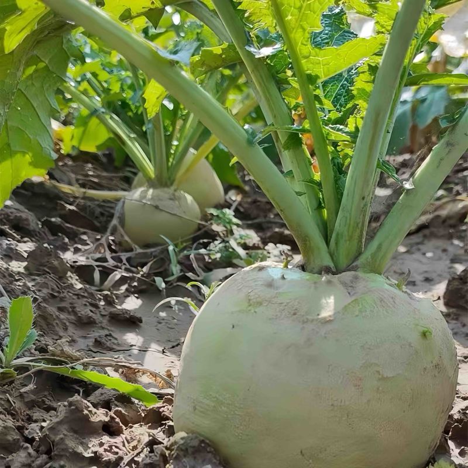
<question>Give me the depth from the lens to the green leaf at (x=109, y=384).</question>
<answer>~50.9 cm</answer>
